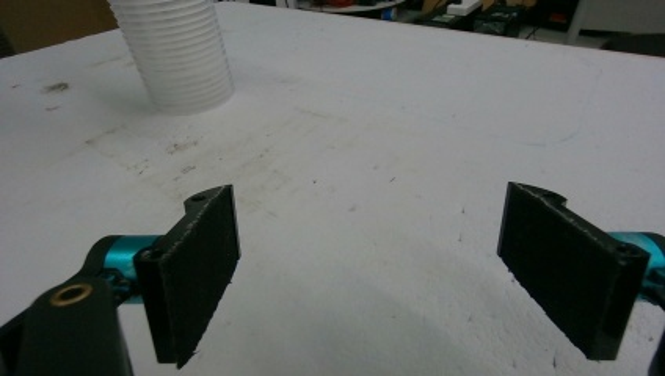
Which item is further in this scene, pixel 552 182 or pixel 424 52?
pixel 424 52

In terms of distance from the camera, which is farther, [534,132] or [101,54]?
[101,54]

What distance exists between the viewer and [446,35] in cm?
38.4

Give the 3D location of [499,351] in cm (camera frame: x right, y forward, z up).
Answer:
(5.8, 11.6, -5.6)

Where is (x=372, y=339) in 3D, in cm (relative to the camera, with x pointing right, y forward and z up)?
(1.5, 12.3, -5.5)

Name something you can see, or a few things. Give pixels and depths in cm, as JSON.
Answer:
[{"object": "cup", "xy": [176, 54], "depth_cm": 24.4}]

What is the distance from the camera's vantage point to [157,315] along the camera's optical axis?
6.4 centimetres

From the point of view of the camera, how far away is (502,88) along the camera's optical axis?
0.894 ft

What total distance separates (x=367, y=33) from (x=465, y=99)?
0.192 metres

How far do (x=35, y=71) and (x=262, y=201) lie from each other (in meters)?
0.377

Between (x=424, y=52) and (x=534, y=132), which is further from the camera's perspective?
(x=424, y=52)

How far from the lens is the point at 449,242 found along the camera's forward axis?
0.508ft

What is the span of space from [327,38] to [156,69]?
213mm

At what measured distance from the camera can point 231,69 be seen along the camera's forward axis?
0.342 meters

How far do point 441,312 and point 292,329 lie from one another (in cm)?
5.7

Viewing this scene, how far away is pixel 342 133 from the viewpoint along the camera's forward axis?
23.3 centimetres

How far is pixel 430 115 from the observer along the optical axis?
0.806 feet

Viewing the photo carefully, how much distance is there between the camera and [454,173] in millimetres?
193
